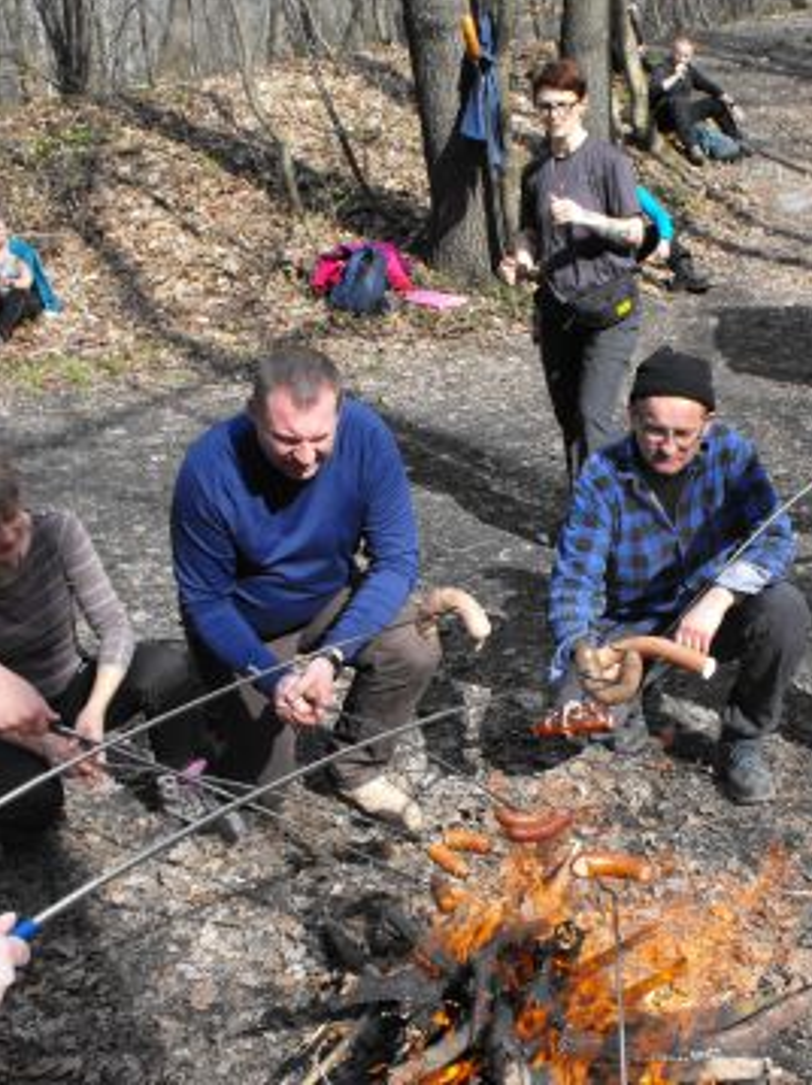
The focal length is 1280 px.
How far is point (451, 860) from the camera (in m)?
3.56
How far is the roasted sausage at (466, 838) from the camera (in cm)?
370.3
